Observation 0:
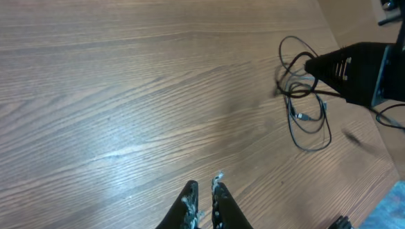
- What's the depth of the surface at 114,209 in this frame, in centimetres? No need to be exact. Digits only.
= 38
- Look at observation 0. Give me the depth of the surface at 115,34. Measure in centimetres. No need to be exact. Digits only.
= 46
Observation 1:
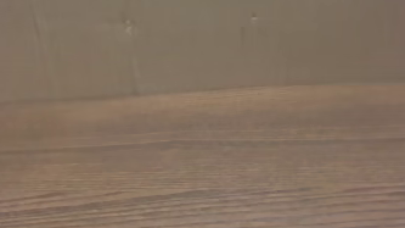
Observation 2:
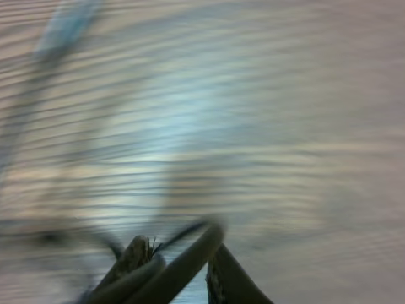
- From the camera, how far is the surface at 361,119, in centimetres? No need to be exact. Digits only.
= 23
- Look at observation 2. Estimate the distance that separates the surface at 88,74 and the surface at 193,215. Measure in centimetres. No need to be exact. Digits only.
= 14
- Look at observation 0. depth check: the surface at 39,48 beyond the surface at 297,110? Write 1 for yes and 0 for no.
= 0
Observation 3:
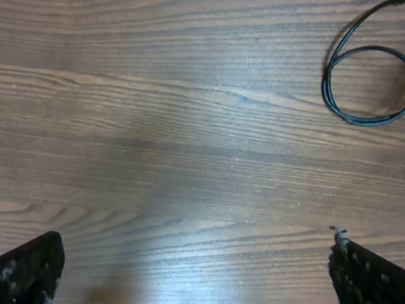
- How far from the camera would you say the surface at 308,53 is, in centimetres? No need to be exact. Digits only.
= 32
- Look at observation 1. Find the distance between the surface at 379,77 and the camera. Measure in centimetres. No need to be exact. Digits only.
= 61
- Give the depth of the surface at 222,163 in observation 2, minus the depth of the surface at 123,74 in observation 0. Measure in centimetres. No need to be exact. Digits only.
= -22
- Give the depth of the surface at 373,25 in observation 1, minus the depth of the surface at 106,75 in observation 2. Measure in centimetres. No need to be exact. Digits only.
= 36
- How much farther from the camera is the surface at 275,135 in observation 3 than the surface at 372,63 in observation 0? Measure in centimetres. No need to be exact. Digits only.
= 10
